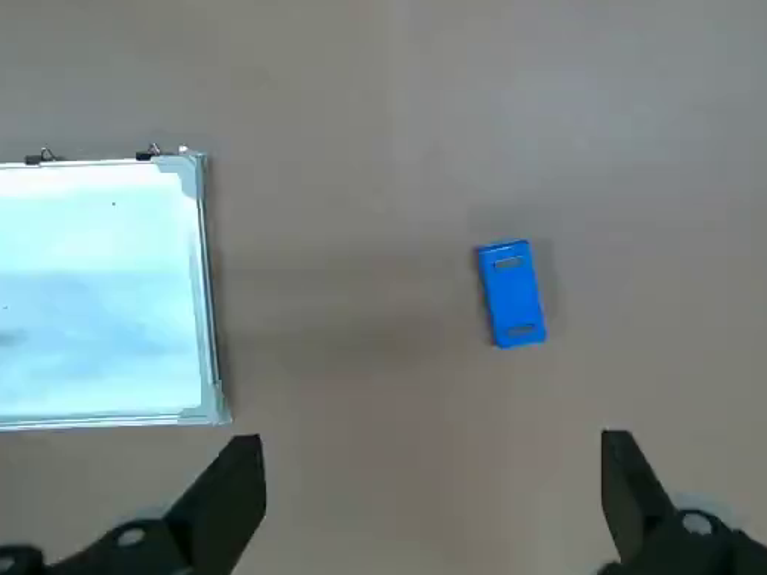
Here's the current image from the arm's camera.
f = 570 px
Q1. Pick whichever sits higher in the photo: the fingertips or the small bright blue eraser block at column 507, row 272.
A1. the small bright blue eraser block at column 507, row 272

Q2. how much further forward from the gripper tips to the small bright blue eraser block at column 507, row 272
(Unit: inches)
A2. ~17 in

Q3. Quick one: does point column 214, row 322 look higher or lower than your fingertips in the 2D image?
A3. higher

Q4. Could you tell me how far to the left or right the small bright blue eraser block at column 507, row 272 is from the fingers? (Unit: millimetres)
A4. right: 47 mm

